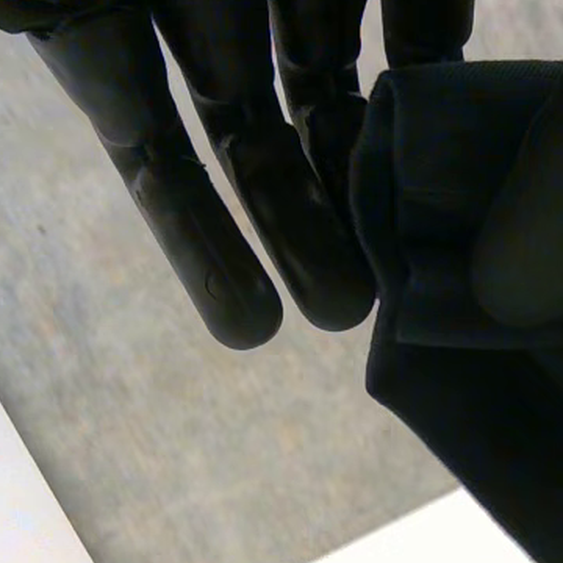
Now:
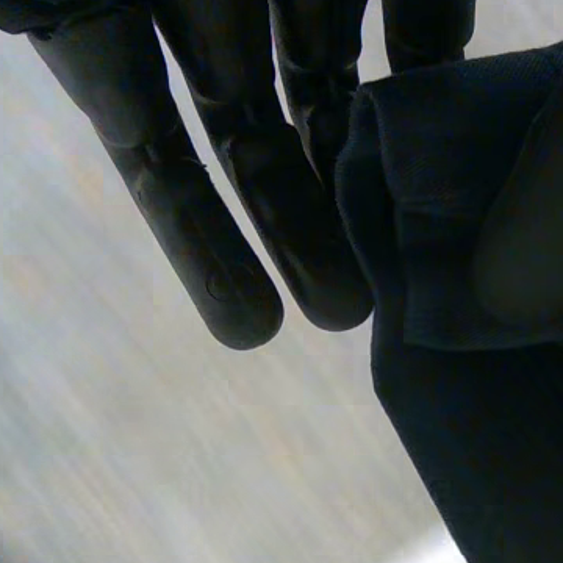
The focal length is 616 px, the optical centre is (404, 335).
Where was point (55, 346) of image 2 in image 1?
[111, 292]
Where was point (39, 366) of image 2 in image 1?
[97, 306]
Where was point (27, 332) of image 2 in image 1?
[92, 278]
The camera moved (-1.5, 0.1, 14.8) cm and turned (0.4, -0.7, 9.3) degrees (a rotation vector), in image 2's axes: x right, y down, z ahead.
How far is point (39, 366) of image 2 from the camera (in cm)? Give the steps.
Same point in image 1: (97, 306)
Lens distortion: small
With the camera's turn undone = (97, 306) rotated by (-0.4, 0.7, -9.3) degrees = (106, 360)
Parallax in x = 106 - 39 = 67 px
Pixels from centre = 106 - 404 = -298 px
Depth = (focal length * move right - pixels from centre * move ahead) / parallax = (616 * (-1.5) - (-298) * 14.8) / 67 = (-924 - (-4410.4)) / 67 = 3486.4 / 67 = 52.0 cm
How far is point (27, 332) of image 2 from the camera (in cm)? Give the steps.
Same point in image 1: (92, 278)
Lens distortion: small
With the camera's turn undone = (92, 278) rotated by (-0.4, 0.7, -9.3) degrees = (97, 333)
Parallax in x = 97 - 27 = 70 px
Pixels from centre = 97 - 404 = -307 px
Depth = (focal length * move right - pixels from centre * move ahead) / parallax = (616 * (-1.5) - (-307) * 14.8) / 70 = (-924 - (-4543.6)) / 70 = 3619.6 / 70 = 51.7 cm
